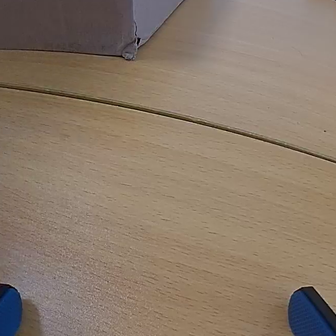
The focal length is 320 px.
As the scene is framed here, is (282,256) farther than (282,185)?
No

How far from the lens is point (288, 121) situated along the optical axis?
176 mm

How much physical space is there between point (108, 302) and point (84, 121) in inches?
3.95

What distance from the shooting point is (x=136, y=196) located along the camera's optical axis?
13.7cm

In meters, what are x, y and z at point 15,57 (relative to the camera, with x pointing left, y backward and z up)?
(0.118, -0.219, 0.090)

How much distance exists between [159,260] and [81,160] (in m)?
0.063

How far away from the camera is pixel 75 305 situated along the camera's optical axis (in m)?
0.105

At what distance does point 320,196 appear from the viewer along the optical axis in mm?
141

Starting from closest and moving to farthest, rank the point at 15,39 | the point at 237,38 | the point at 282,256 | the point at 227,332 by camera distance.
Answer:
the point at 227,332
the point at 282,256
the point at 15,39
the point at 237,38

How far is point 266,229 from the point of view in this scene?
129 millimetres

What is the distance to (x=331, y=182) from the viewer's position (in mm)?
147

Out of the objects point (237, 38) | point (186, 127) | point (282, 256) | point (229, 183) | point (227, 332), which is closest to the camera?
point (227, 332)

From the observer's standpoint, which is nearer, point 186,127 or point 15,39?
point 186,127

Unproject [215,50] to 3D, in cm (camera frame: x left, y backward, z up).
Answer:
(-3.6, -22.6, 8.8)

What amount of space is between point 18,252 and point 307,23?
1.085 feet

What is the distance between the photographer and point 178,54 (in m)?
0.219

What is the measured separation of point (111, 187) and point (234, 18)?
8.77 inches

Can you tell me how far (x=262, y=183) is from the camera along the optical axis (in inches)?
5.69

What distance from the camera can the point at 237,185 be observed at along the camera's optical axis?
144 mm

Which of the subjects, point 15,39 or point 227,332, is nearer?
point 227,332

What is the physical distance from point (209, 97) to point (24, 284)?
14.2 cm

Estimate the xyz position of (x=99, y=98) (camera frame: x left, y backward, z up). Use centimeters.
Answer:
(4.0, -18.2, 4.2)
